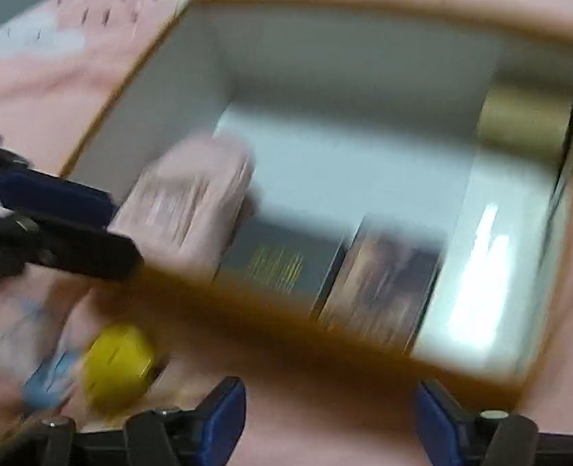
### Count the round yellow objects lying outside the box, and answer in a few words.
One round yellow object

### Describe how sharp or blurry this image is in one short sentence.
The image is noticeably blurry throughout.

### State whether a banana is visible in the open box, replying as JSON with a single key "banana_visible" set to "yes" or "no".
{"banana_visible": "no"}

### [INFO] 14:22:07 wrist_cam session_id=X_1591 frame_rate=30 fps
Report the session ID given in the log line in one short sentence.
The session ID is X_1591.

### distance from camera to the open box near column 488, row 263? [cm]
29.4 centimetres

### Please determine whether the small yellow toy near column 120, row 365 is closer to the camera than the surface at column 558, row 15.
yep

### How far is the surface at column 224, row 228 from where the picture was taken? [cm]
33.0 centimetres

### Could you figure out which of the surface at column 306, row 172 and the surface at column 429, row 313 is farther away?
the surface at column 306, row 172

